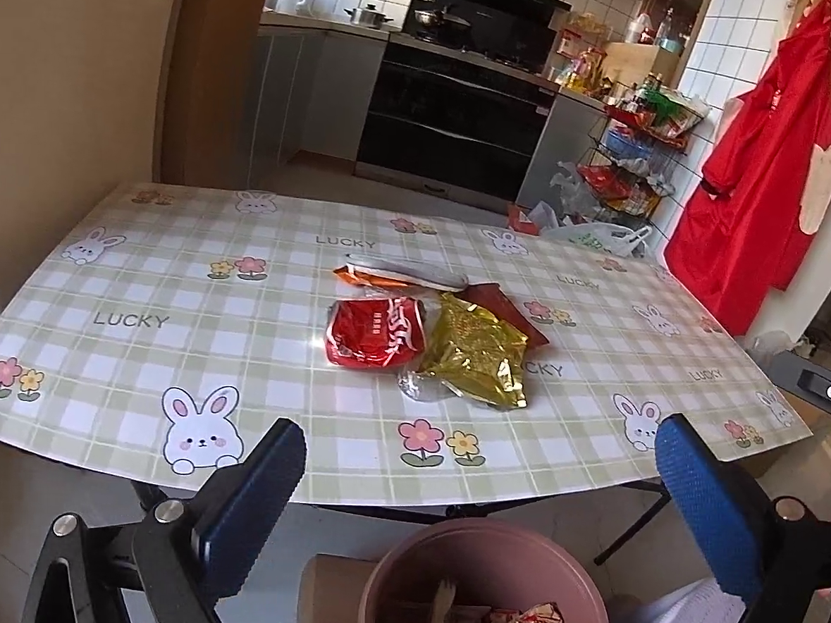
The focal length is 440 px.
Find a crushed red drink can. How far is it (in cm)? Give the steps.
Position in the image: (368, 332)
Endpoints: (325, 336), (423, 330)
Size in pixels = sqrt((423 - 325)**2 + (336 - 330)**2) = 98 px
Physical size ~ 9.3 cm
Depth = focal length * physical size / size in pixels = 440 * 9.3 / 98 = 41.8 cm
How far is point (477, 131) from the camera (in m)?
2.162
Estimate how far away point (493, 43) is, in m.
2.251
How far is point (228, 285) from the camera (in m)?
0.457
